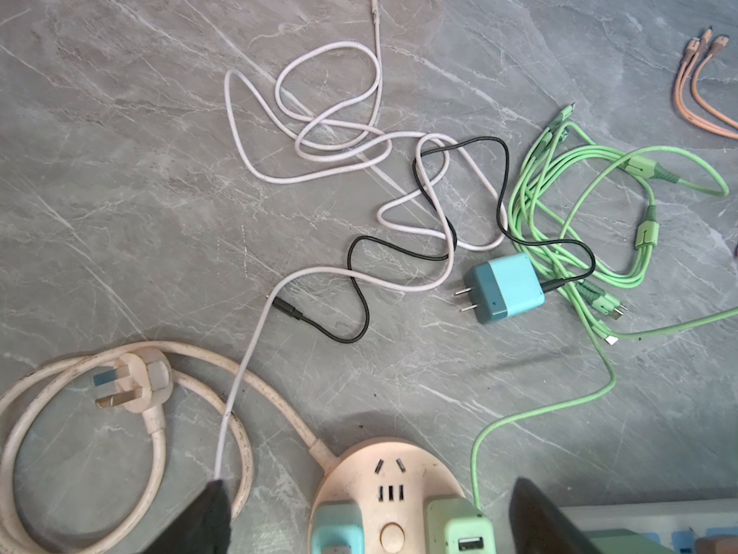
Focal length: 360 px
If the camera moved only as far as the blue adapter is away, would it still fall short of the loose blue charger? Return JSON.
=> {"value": "yes"}
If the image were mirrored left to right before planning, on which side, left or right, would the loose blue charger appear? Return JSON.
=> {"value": "left"}
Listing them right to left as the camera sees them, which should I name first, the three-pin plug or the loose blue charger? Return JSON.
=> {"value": "the loose blue charger"}
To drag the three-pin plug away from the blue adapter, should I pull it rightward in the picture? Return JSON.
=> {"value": "no"}
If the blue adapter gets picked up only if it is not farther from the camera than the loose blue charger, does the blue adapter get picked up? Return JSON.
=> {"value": "yes"}
